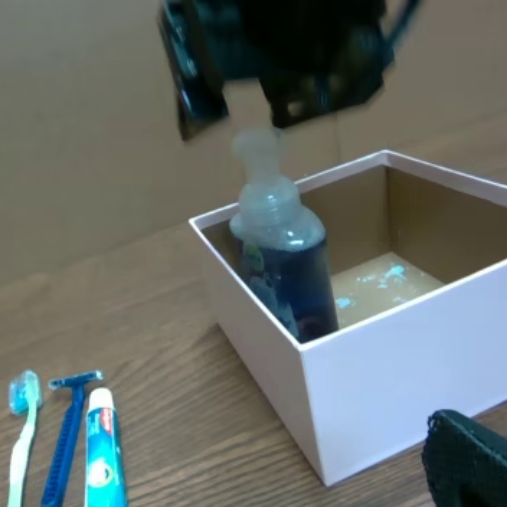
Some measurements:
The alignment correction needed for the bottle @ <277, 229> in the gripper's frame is 5 centimeters to the right and 4 centimeters down.
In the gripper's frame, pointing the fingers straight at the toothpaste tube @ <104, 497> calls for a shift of 6 centimeters to the left and 17 centimeters down.
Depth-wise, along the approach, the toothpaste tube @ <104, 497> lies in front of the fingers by 11 centimeters.
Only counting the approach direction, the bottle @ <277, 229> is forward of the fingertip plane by 20 centimeters.
